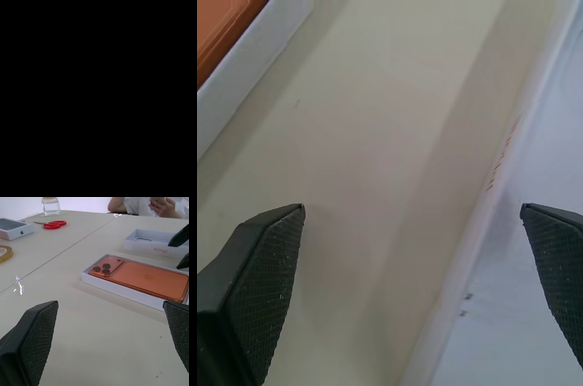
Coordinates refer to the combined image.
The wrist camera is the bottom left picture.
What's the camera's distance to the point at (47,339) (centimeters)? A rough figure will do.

8 cm

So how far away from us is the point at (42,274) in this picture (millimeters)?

312 mm

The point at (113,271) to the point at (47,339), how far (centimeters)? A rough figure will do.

21 cm

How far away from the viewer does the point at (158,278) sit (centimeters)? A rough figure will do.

25 cm

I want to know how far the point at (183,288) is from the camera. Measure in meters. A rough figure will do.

0.23 m

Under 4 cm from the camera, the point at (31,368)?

No

